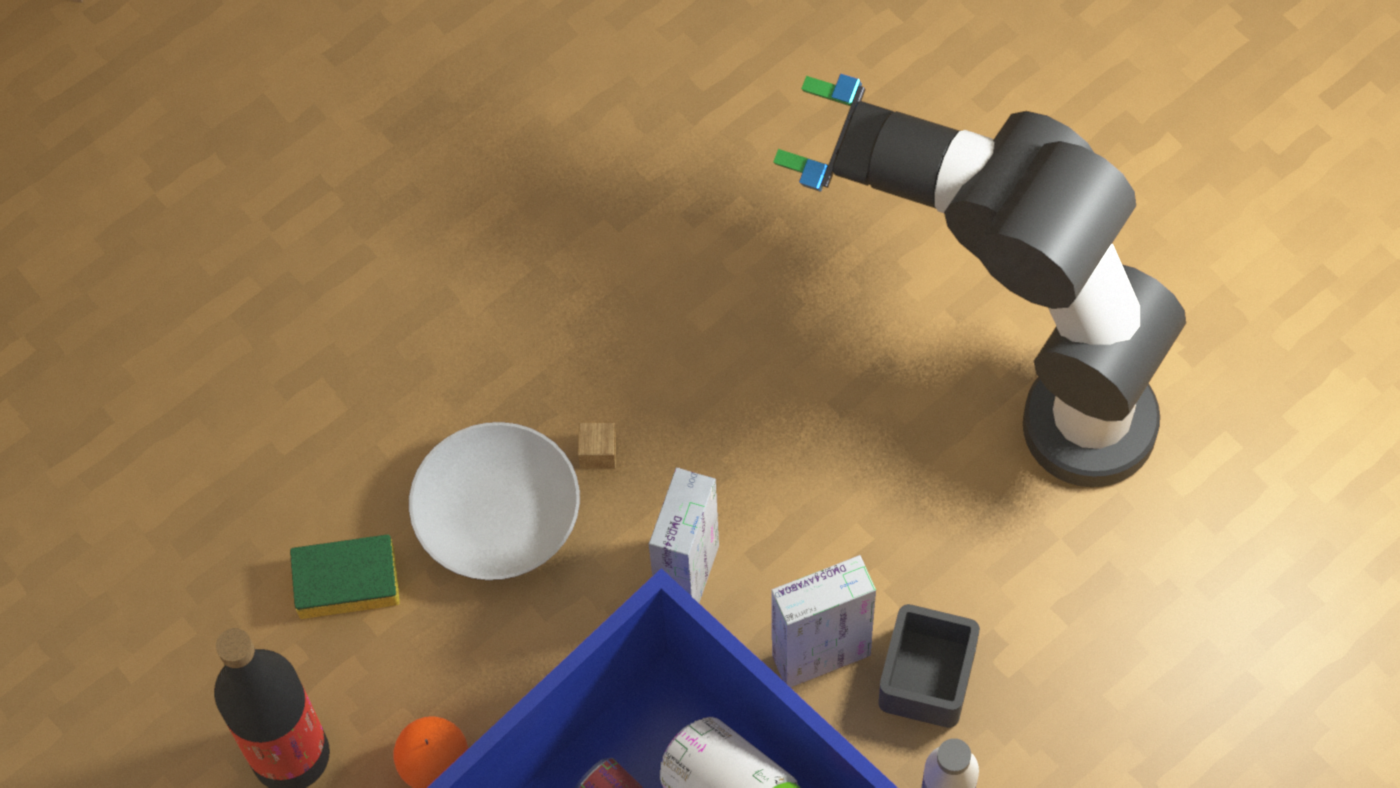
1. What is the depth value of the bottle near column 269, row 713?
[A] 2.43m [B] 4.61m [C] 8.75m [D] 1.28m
[A] 2.43m
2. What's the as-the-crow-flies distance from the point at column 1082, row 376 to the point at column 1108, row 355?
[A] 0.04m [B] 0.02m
[A] 0.04m
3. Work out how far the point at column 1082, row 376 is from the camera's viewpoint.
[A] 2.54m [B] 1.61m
[A] 2.54m
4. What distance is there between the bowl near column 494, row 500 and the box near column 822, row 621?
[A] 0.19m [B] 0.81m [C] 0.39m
[C] 0.39m
